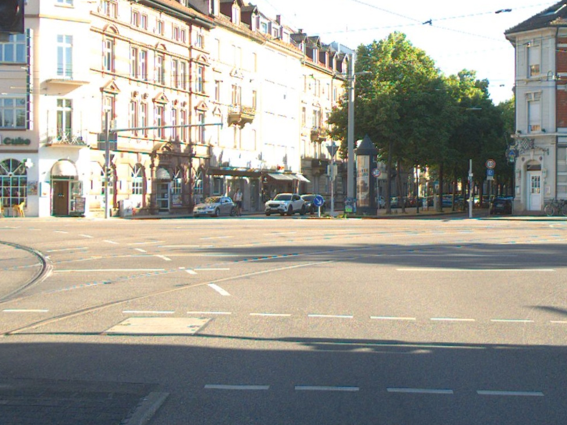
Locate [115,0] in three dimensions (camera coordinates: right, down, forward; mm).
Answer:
(-11119, -13387, 62815)

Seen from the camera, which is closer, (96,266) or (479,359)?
(479,359)

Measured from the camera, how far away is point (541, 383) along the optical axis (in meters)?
7.21

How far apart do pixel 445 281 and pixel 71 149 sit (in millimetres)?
47531

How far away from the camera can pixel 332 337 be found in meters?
9.07

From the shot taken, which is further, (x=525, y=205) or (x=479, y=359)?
(x=525, y=205)

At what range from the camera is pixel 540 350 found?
8.61 metres

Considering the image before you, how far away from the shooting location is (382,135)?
70036mm

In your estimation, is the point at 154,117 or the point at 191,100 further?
the point at 191,100

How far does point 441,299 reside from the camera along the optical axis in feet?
40.7

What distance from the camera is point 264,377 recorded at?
7437mm

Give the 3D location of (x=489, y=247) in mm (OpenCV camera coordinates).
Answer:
(4981, 810, 22393)

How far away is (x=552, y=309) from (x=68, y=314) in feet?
18.9

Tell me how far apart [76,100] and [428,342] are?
174 feet

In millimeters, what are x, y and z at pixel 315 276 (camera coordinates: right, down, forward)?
(528, 996, 15328)

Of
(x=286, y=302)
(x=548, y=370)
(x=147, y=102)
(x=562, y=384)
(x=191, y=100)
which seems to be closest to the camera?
(x=562, y=384)

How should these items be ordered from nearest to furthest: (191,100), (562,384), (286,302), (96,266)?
(562,384), (286,302), (96,266), (191,100)

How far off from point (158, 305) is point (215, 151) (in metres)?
66.7

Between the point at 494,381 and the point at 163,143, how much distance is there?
63.0 meters

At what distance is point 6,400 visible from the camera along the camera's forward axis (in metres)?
6.62

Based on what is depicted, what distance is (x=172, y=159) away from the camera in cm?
7070

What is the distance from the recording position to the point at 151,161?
2679 inches

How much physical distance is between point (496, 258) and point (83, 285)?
29.2 feet
